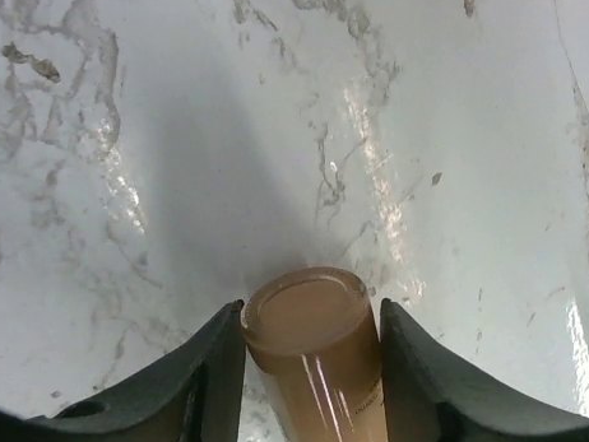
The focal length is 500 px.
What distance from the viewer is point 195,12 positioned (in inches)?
5.33

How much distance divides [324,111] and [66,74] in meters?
0.069

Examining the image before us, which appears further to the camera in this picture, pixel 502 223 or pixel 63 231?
pixel 502 223

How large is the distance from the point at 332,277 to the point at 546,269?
8.3 cm

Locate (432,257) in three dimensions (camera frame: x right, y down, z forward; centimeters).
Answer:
(4.7, 1.3, 16.6)

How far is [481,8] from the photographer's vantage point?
5.75 inches

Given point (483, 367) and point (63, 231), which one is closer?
point (63, 231)

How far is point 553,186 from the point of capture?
0.166 metres

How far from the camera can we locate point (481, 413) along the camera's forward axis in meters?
0.069

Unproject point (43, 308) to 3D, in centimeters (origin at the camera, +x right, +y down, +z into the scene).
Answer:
(-7.5, 2.6, 15.1)

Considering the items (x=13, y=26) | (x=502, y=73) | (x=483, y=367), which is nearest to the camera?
(x=13, y=26)

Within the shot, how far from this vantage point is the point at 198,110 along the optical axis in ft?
0.467

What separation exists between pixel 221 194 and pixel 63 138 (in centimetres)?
4.5

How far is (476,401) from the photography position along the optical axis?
0.249ft

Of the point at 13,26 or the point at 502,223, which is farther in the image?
the point at 502,223

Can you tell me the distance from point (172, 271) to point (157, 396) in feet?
0.245

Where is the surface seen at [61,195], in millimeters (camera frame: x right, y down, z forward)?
(-65, -7, 143)

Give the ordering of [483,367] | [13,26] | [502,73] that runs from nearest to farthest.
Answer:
[13,26], [502,73], [483,367]

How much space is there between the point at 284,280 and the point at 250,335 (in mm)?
23

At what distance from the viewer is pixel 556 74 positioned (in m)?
0.155

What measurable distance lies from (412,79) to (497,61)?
0.028 metres

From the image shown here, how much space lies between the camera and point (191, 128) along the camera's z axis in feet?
0.470

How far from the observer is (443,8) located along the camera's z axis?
0.144 m
